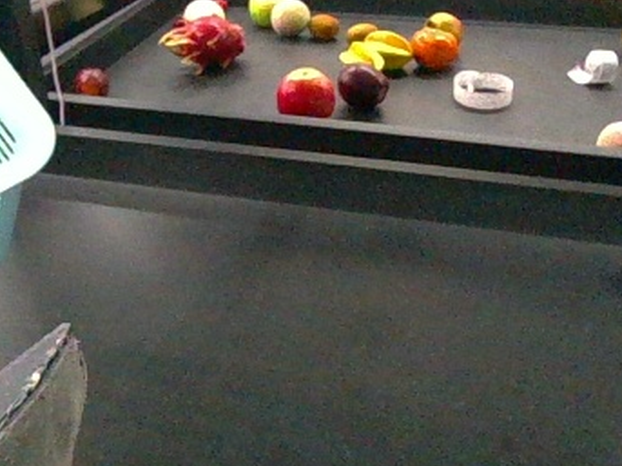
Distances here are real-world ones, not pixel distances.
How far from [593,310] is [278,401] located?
0.357 meters

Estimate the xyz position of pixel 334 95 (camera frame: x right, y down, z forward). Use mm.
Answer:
(38, -224, 1159)

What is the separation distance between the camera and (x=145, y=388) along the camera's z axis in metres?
0.695

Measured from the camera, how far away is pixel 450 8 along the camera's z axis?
1.574m

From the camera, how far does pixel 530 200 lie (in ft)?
2.872

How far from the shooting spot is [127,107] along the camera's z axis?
3.457 ft

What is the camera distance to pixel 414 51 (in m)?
1.334

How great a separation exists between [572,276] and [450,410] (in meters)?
0.260

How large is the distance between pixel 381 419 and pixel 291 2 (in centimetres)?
103.1

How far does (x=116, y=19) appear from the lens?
1406mm

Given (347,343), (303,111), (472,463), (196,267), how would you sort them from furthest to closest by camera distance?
(303,111), (196,267), (347,343), (472,463)

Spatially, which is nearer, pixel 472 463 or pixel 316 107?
pixel 472 463

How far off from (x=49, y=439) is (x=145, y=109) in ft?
3.280

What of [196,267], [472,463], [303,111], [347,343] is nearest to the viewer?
[472,463]

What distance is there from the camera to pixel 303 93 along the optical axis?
1.121 metres

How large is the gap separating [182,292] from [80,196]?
0.262 metres

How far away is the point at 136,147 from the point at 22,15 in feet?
0.873

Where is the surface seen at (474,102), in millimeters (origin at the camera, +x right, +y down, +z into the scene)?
(274, -221, 1207)

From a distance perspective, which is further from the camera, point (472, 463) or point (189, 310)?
point (189, 310)

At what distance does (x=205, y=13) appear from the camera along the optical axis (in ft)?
4.733

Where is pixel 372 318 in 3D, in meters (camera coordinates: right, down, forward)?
(0.065, 0.089, 0.777)

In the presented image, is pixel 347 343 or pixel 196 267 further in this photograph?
pixel 196 267

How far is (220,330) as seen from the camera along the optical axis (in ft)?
2.496
